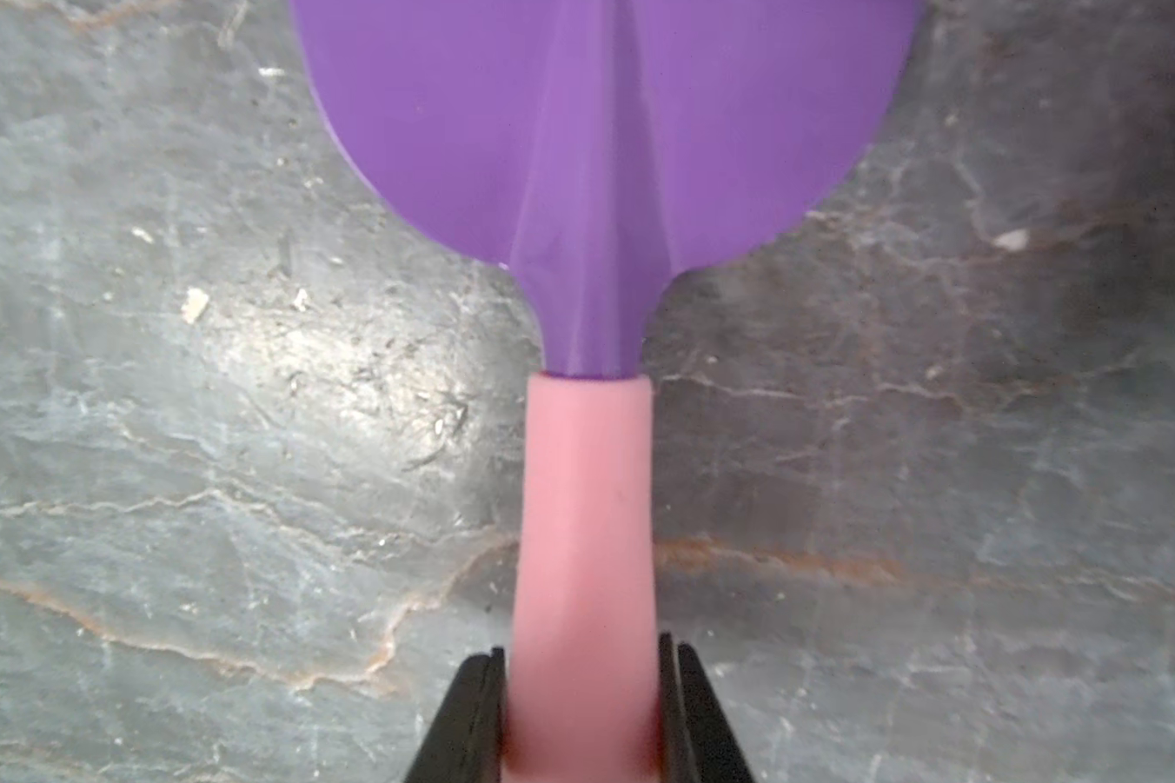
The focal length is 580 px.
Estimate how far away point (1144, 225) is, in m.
0.085
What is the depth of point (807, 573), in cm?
10.5
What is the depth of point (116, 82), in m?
0.090
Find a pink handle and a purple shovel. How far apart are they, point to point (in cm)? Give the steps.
Pink handle: pixel (582, 724), depth ~ 7.6 cm
Purple shovel: pixel (606, 50), depth ~ 7.3 cm
Difference in the image plane ~ 8.0 cm
Depth difference = 7.6 - 7.3 = 0.3 cm
Straight-line distance = sqrt(difference in the image plane**2 + depth difference**2) = sqrt(8.0**2 + 0.3**2) = 8.0 cm
